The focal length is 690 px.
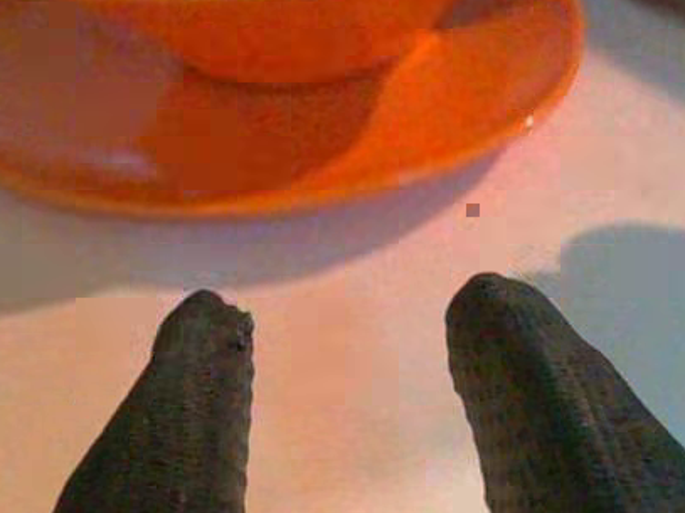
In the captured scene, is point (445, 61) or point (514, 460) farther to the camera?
point (445, 61)

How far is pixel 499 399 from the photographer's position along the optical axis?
8.1 cm

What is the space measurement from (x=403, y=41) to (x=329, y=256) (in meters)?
0.072

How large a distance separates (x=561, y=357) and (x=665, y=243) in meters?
0.121

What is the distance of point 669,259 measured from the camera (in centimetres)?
17.6

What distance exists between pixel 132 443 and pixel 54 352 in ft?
0.394

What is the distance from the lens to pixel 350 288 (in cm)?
17.7

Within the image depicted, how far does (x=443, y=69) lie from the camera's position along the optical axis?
0.755 feet

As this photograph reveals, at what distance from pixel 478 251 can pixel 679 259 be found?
0.160ft

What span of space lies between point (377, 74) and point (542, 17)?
0.196 feet

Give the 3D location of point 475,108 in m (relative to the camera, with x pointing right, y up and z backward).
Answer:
(0.040, 0.045, -0.213)

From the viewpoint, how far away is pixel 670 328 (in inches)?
6.36

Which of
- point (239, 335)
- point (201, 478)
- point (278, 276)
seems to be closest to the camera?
point (201, 478)

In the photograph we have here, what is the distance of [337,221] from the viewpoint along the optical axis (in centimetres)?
19.3

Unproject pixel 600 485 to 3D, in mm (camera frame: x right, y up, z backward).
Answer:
(23, -20, -62)

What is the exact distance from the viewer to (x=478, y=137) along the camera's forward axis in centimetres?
19.5

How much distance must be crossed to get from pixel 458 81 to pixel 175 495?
18.9cm

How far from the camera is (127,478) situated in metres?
0.061

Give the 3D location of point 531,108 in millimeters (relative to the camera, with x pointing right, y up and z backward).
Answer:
(54, 42, -200)

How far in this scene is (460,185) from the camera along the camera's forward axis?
199mm

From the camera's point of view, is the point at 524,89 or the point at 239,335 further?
the point at 524,89

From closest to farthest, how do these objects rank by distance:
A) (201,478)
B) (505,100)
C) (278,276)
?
(201,478) → (278,276) → (505,100)
